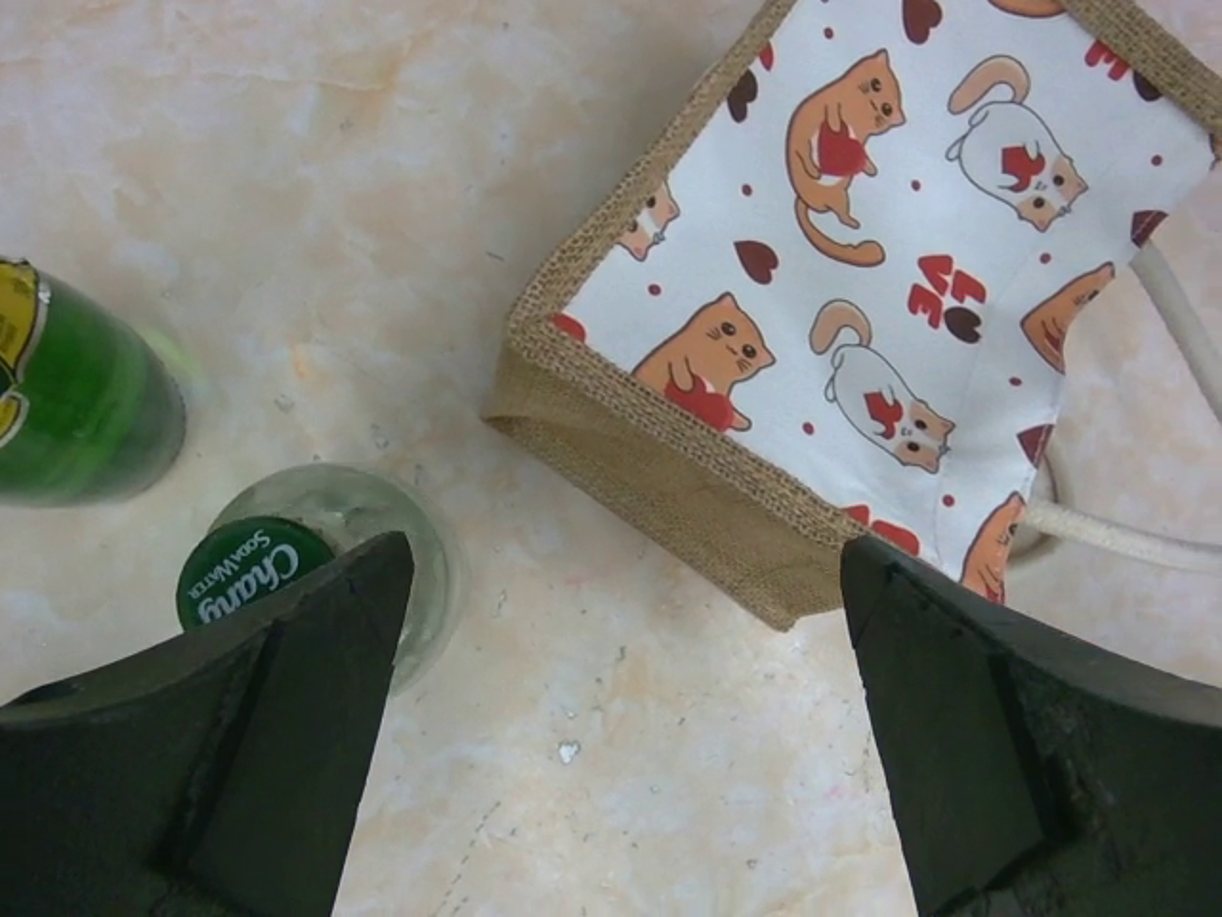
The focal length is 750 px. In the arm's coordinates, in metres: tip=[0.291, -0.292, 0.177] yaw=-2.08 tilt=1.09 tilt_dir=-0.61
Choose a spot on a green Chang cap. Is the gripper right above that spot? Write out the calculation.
Green Chang cap: pixel (256, 554)
Going straight down, the gripper lands at: (554, 589)
Error right in the image: about -0.066 m
Error up in the image: about -0.003 m
Image right, in the arm's axes = (cos(yaw), sin(yaw)) = (cos(-2.08), sin(-2.08)) = (-0.487, -0.873)
Image up, in the arm's axes = (-sin(yaw), cos(yaw)) = (0.873, -0.487)
Move = error right * image right + error up * image up = -0.066 * (-0.487, -0.873) + (-0.003) * (0.873, -0.487) = (0.030, 0.059) m
Goal = tip + move = (0.291, -0.292) + (0.030, 0.059) = (0.321, -0.233) m
Length of the move = sqrt(0.030^2 + 0.059^2) = 0.066 m
Lined up (within 0.02 m)? 0.066 >= 0.02, so no
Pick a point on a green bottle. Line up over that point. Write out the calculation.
Green bottle: pixel (90, 402)
Going straight down, the gripper lands at: (554, 589)
Error right in the image: about -0.138 m
Error up in the image: about 0.046 m
Image right, in the arm's axes = (cos(yaw), sin(yaw)) = (cos(-2.08), sin(-2.08)) = (-0.487, -0.873)
Image up, in the arm's axes = (-sin(yaw), cos(yaw)) = (0.873, -0.487)
Move = error right * image right + error up * image up = -0.138 * (-0.487, -0.873) + 0.046 * (0.873, -0.487) = (0.107, 0.098) m
Goal = tip + move = (0.291, -0.292) + (0.107, 0.098) = (0.398, -0.194) m
Length of the move = sqrt(0.107^2 + 0.098^2) = 0.145 m
Lined up already (within 0.02 m)? 0.145 >= 0.02, so no
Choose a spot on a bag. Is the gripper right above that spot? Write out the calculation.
Bag: pixel (791, 352)
Going straight down, the gripper lands at: (554, 589)
Error right in the image: about 0.055 m
Error up in the image: about 0.060 m
Image right, in the arm's axes = (cos(yaw), sin(yaw)) = (cos(-2.08), sin(-2.08)) = (-0.487, -0.873)
Image up, in the arm's axes = (-sin(yaw), cos(yaw)) = (0.873, -0.487)
Move = error right * image right + error up * image up = 0.055 * (-0.487, -0.873) + 0.060 * (0.873, -0.487) = (0.026, -0.077) m
Goal = tip + move = (0.291, -0.292) + (0.026, -0.077) = (0.317, -0.369) m
Length of the move = sqrt(0.026^2 + (-0.077)^2) = 0.081 m
Lined up (within 0.02 m)? 0.081 >= 0.02, so no
